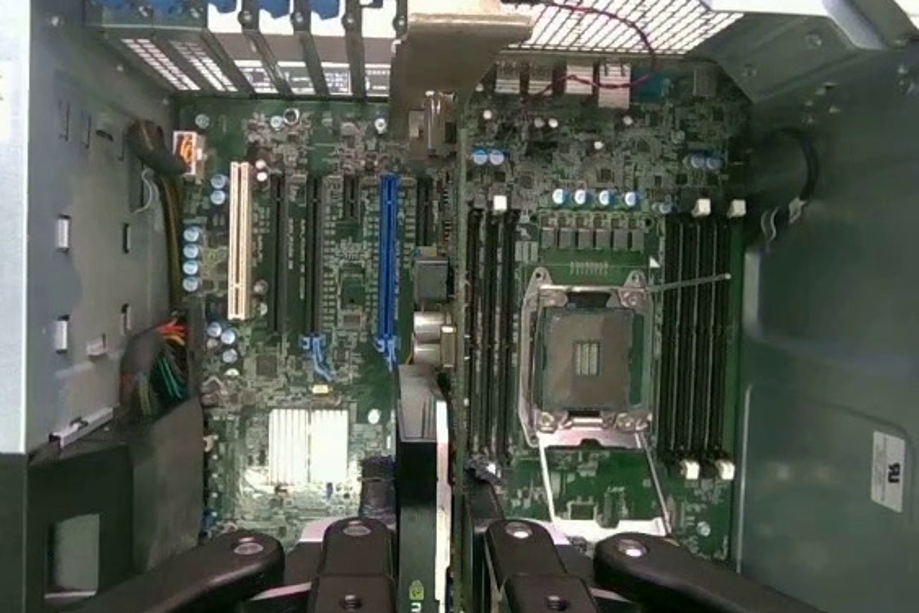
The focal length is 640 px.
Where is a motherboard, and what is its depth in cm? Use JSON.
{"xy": [566, 232], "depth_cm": 36.1}
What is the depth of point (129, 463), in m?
0.249
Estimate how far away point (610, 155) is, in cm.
36.6
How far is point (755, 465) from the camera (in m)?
0.355
